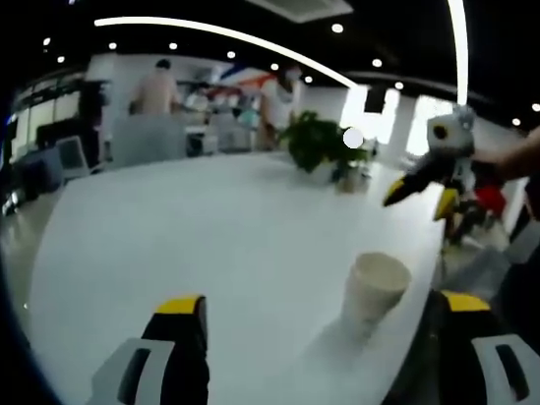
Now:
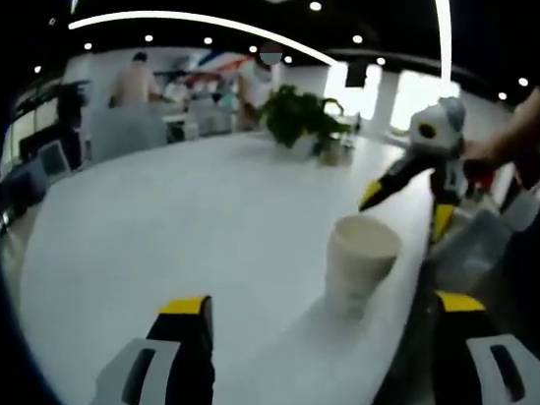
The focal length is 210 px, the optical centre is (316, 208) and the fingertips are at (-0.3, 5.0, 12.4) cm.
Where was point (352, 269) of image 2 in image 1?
[367, 299]
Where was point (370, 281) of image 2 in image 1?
[382, 309]
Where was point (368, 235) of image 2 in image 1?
[384, 271]
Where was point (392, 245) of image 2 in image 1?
[404, 280]
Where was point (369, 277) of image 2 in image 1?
[381, 306]
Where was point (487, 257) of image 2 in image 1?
[492, 286]
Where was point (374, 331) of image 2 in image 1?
[381, 352]
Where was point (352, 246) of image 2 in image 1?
[369, 280]
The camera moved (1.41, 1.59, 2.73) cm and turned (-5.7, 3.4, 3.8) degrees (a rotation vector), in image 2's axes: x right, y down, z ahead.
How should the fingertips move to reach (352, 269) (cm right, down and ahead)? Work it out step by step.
Match in image 1: (367, 299)
Lens distortion: small
Without the rotation = (367, 299) rotated by (5.7, -3.4, -3.8) degrees = (357, 271)
Parallax in x = 357 - 352 = 5 px, too small to triangulate
Depth by eye ≈ 18.9 cm
Right of the camera = (x - centre x) * depth / focal length = (352 - 316) * 18.9 / 210 = 3.2 cm
Down from the camera = (y - centre y) * depth / focal length = (269 - 208) * 18.9 / 210 = 5.5 cm
From the fingertips = (right, down, depth) - fingertips = (3.2, 5.5, 18.9) - (-0.3, 5.0, 12.4) = (3.5, 0.5, 6.5) cm
Would the fingertips close on that exact spot? no
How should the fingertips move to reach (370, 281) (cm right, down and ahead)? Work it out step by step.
Match in image 1: (382, 309)
Lens distortion: too large to triangulate
Depth by eye ≈ 19.3 cm
Right of the camera ≈ 5.3 cm
Down from the camera ≈ 7.1 cm
From the fingertips = (right, down, depth) - fingertips = (5.3, 7.1, 19.3) - (-0.3, 5.0, 12.4) = (5.6, 2.1, 6.9) cm
Would the fingertips close on that exact spot? no
